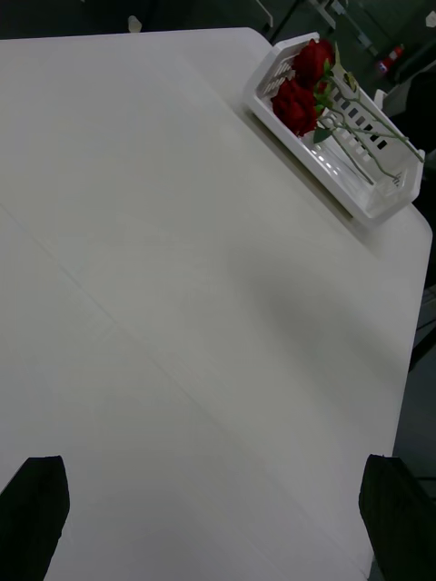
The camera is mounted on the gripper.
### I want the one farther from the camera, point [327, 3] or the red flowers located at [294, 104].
Point [327, 3]

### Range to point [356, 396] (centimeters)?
48.3 centimeters

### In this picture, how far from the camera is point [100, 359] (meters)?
0.320 meters

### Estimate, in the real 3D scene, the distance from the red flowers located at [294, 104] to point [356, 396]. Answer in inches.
20.4 inches

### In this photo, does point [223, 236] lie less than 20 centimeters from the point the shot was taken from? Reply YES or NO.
NO

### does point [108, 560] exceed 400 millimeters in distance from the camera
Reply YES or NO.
NO

